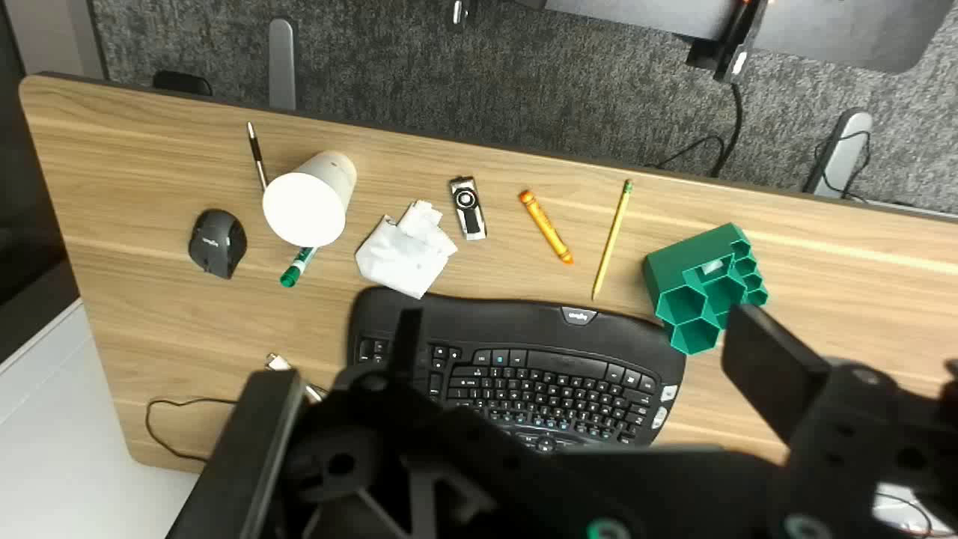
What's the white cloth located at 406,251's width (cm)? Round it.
About 10 centimetres.
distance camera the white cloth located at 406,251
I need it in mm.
About 716 millimetres.
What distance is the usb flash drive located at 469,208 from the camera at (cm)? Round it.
About 68 centimetres.
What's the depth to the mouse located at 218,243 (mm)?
About 706 millimetres.
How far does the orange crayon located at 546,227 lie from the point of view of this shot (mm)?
About 678 millimetres.
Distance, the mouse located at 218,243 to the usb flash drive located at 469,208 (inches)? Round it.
About 13 inches.
